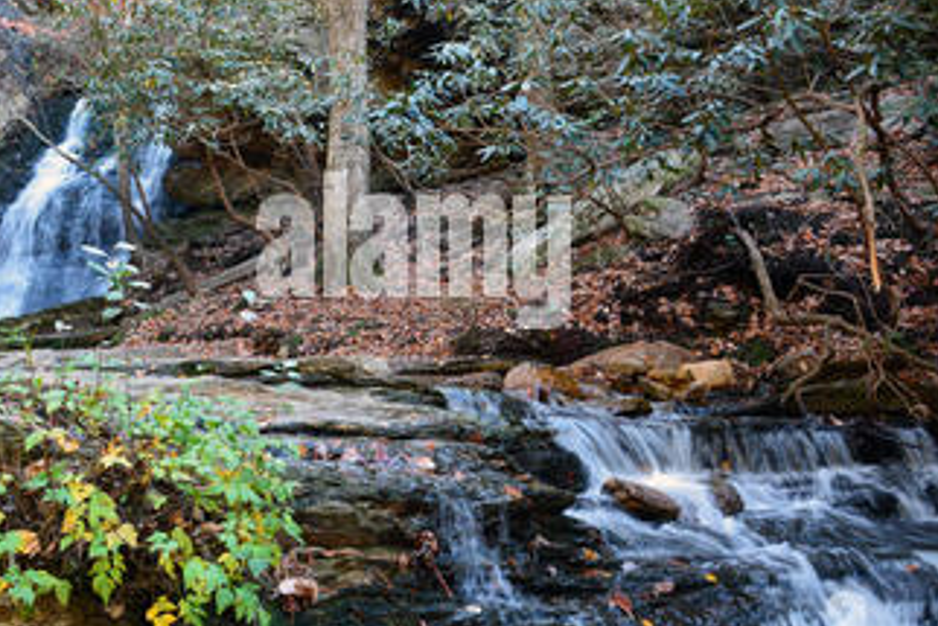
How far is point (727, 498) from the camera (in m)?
4.605
